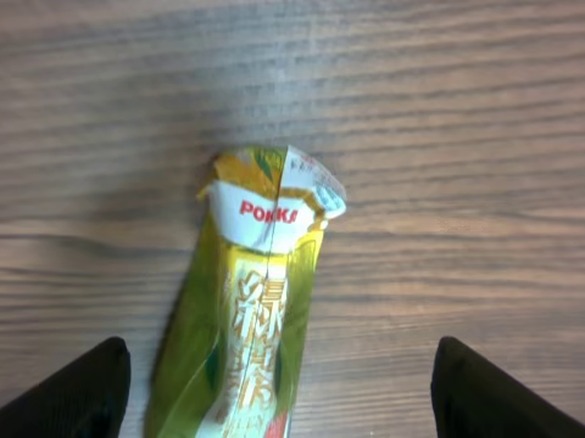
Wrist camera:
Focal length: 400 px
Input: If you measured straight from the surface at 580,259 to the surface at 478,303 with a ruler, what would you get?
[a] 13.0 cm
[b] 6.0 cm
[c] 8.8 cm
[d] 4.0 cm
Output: b
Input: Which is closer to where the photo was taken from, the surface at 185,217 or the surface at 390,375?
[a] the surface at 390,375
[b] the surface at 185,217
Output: b
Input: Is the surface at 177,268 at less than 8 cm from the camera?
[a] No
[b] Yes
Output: a
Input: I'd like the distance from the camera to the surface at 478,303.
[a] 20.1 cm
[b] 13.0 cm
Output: a
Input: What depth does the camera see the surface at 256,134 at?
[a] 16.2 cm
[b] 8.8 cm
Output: a
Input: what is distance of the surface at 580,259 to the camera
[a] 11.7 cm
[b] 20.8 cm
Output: b
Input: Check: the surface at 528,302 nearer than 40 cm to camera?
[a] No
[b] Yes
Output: b
